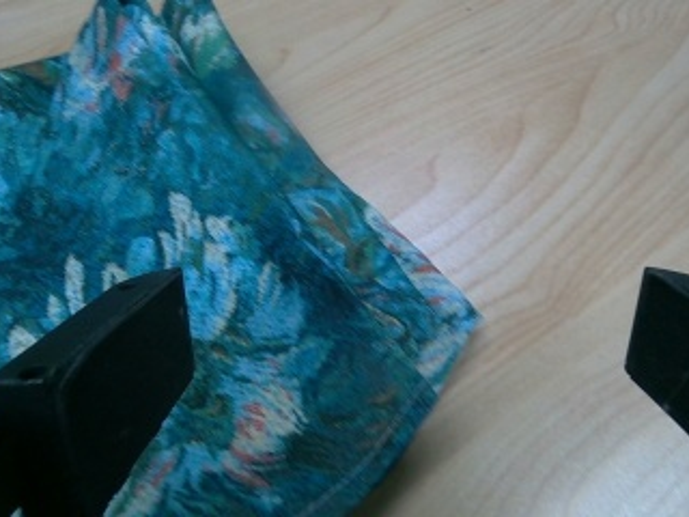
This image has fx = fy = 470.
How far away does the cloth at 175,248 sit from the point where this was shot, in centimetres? 16cm
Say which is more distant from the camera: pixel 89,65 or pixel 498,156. Pixel 498,156
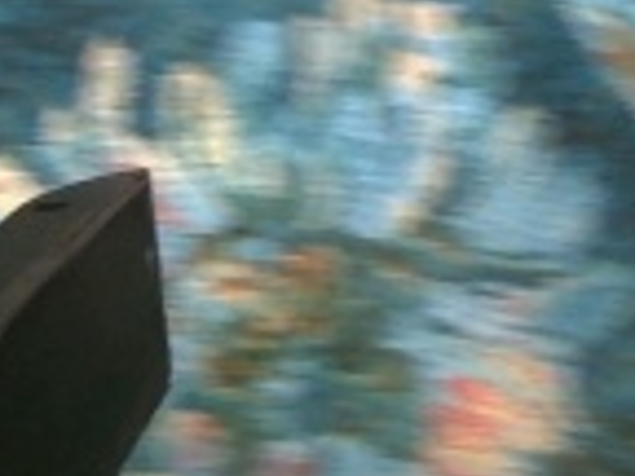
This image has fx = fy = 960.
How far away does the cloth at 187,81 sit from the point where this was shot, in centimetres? 16cm
